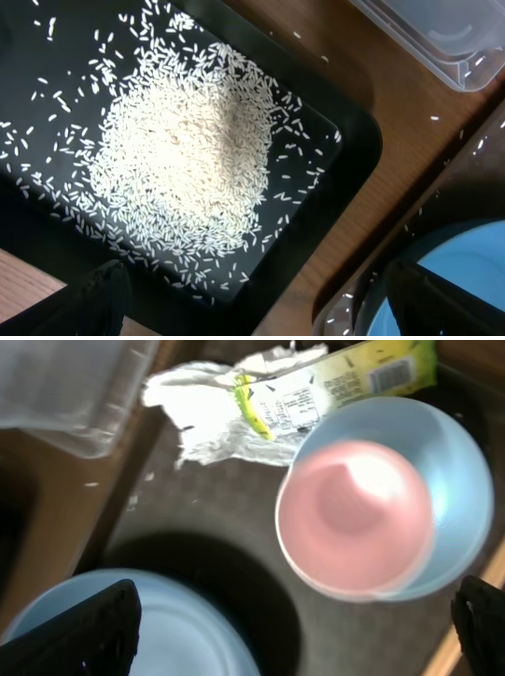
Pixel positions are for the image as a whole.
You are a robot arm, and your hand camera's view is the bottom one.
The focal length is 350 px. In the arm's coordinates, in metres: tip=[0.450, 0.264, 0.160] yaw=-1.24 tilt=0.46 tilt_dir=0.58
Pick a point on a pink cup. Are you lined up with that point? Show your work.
Pink cup: pixel (353, 514)
Going straight down, the gripper lands at: (311, 553)
Gap right in the image ~ 0.021 m
Gap up in the image ~ 0.019 m
Image right, in the arm's axes = (cos(yaw), sin(yaw)) = (cos(-1.24), sin(-1.24)) = (0.325, -0.946)
Image up, in the arm's axes = (-sin(yaw), cos(yaw)) = (0.946, 0.325)
Move = gap right * image right + gap up * image up = 0.021 * (0.325, -0.946) + 0.019 * (0.946, 0.325) = (0.025, -0.014) m
Target = tip + move = (0.450, 0.264) + (0.025, -0.014) = (0.475, 0.250) m
Distance to move = sqrt(0.025**2 + (-0.014)**2) = 0.029 m
Lined up (within 0.02 m)? 0.029 >= 0.02, so no
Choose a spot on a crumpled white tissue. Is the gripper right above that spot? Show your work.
Crumpled white tissue: pixel (209, 409)
Going straight down, the gripper lands at: (311, 553)
Gap right in the image ~ -0.077 m
Gap up in the image ~ 0.088 m
Image right, in the arm's axes = (cos(yaw), sin(yaw)) = (cos(-1.24), sin(-1.24)) = (0.325, -0.946)
Image up, in the arm's axes = (-sin(yaw), cos(yaw)) = (0.946, 0.325)
Move = gap right * image right + gap up * image up = -0.077 * (0.325, -0.946) + 0.088 * (0.946, 0.325) = (0.058, 0.101) m
Target = tip + move = (0.450, 0.264) + (0.058, 0.101) = (0.508, 0.365) m
Distance to move = sqrt(0.058**2 + 0.101**2) = 0.116 m
Lined up (within 0.02 m)? 0.116 >= 0.02, so no
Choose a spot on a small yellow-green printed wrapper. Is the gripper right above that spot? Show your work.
Small yellow-green printed wrapper: pixel (359, 370)
Going straight down, the gripper lands at: (311, 553)
Gap right in the image ~ 0.026 m
Gap up in the image ~ 0.107 m
Image right, in the arm's axes = (cos(yaw), sin(yaw)) = (cos(-1.24), sin(-1.24)) = (0.325, -0.946)
Image up, in the arm's axes = (-sin(yaw), cos(yaw)) = (0.946, 0.325)
Move = gap right * image right + gap up * image up = 0.026 * (0.325, -0.946) + 0.107 * (0.946, 0.325) = (0.110, 0.010) m
Target = tip + move = (0.450, 0.264) + (0.110, 0.010) = (0.560, 0.274) m
Distance to move = sqrt(0.110**2 + 0.010**2) = 0.110 m
Lined up (within 0.02 m)? 0.110 >= 0.02, so no
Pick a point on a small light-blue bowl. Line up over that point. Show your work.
Small light-blue bowl: pixel (455, 484)
Going straight down, the gripper lands at: (311, 553)
Gap right in the image ~ 0.089 m
Gap up in the image ~ 0.036 m
Image right, in the arm's axes = (cos(yaw), sin(yaw)) = (cos(-1.24), sin(-1.24)) = (0.325, -0.946)
Image up, in the arm's axes = (-sin(yaw), cos(yaw)) = (0.946, 0.325)
Move = gap right * image right + gap up * image up = 0.089 * (0.325, -0.946) + 0.036 * (0.946, 0.325) = (0.063, -0.072) m
Target = tip + move = (0.450, 0.264) + (0.063, -0.072) = (0.513, 0.192) m
Distance to move = sqrt(0.063**2 + (-0.072)**2) = 0.096 m
Lined up before the move (within 0.02 m)? 0.096 >= 0.02, so no
